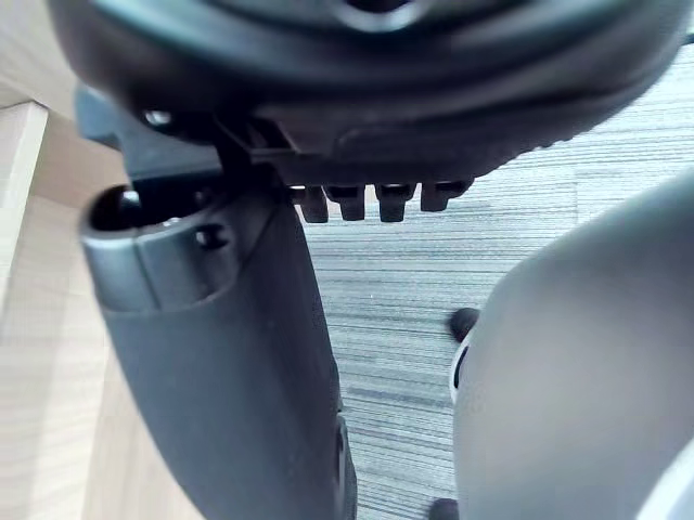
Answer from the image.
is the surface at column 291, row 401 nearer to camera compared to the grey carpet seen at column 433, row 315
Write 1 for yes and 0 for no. 1
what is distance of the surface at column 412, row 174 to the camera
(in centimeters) roughly 7.1 cm
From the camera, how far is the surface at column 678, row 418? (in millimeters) roughly 74 mm
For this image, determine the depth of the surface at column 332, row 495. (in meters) roughly 0.089 m
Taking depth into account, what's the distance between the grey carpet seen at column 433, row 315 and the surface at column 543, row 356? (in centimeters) roughly 56.8 cm
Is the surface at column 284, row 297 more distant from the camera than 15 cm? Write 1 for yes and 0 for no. 0
